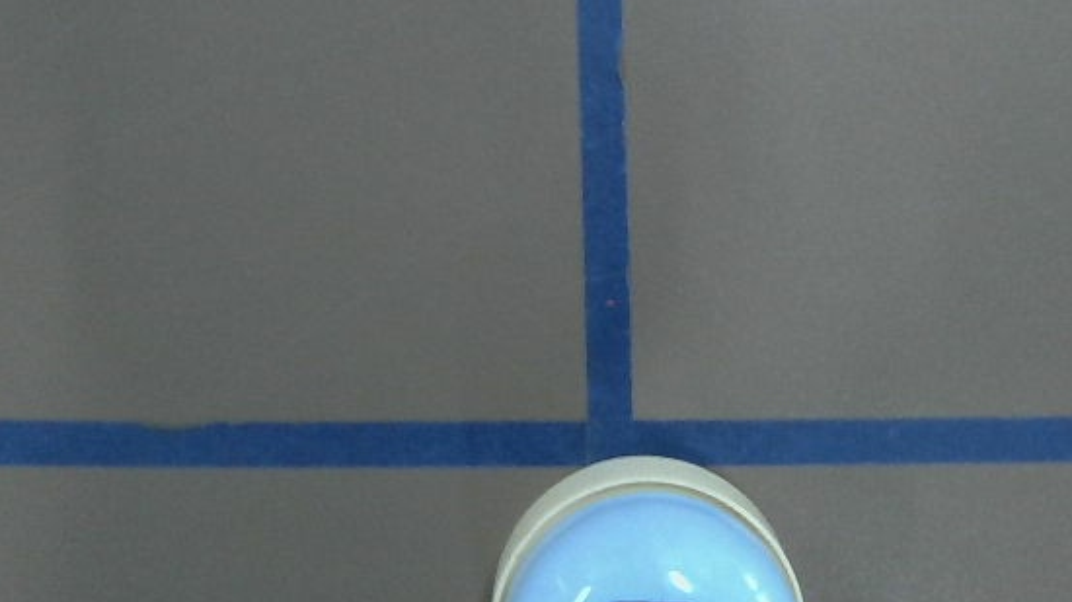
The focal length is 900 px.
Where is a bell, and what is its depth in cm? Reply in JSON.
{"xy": [648, 546], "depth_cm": 16.2}
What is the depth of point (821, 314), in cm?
19.5
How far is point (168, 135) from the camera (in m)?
0.197
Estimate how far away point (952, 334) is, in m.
0.195
